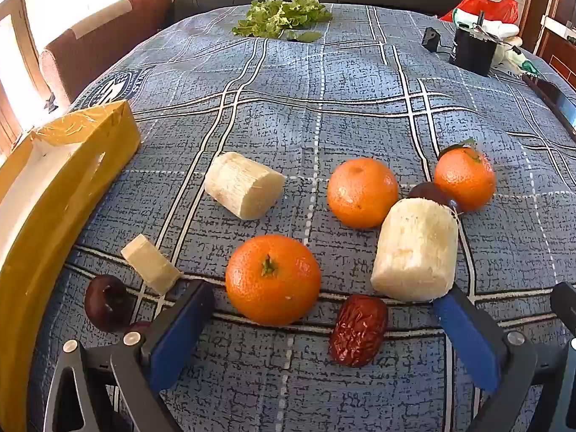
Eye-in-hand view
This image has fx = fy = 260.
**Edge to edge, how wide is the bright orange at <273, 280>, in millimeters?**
Probably around 37 mm.

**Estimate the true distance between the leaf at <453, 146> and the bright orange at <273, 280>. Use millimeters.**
~118 mm

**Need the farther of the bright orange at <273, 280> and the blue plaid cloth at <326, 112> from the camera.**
Farther: the blue plaid cloth

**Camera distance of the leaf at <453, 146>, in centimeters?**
13.2 cm or so.

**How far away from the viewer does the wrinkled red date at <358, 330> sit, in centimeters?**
Close to 8.7 cm.

